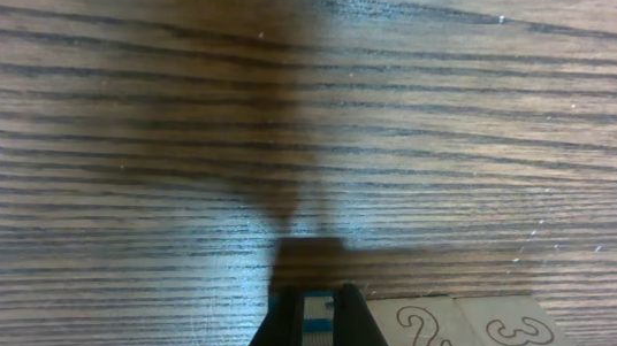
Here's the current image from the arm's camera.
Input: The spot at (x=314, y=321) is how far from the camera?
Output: Approx. 10.3 centimeters.
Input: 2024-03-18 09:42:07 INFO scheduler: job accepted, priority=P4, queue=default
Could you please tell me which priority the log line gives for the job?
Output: The log line gives the job's priority as P4.
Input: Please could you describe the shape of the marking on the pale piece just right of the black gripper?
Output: Like an outlined number 2
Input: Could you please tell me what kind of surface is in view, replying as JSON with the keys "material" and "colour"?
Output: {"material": "wood or wood-look, with dark grain lines", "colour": "brown"}
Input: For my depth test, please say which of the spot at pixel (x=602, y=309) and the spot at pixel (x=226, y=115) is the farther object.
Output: The spot at pixel (x=602, y=309).
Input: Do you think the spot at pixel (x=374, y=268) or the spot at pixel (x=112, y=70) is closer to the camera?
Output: The spot at pixel (x=112, y=70).
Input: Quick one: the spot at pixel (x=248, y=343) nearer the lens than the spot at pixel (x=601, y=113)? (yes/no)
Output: No.
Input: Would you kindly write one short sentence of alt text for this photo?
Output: A black gripper at the bottom edge of a wood-grain surface, beside pale pieces with outlined markings.
